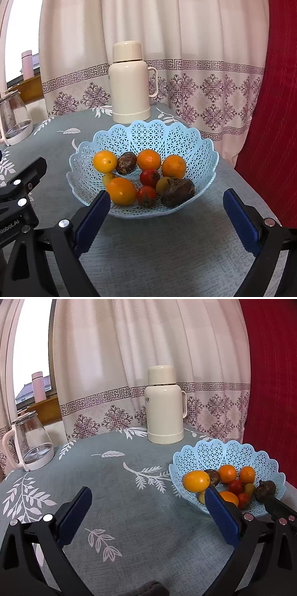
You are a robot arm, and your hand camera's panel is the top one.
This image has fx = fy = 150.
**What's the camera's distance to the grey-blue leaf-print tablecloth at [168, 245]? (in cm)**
roughly 13.9 cm

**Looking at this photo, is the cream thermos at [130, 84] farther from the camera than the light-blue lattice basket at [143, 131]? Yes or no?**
yes

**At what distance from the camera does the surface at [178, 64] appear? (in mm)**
roughly 572 mm

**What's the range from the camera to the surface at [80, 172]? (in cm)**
roughly 20.7 cm

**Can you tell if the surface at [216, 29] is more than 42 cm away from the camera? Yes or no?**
yes

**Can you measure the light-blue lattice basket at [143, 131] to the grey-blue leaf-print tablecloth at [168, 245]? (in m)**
roughly 0.218 m

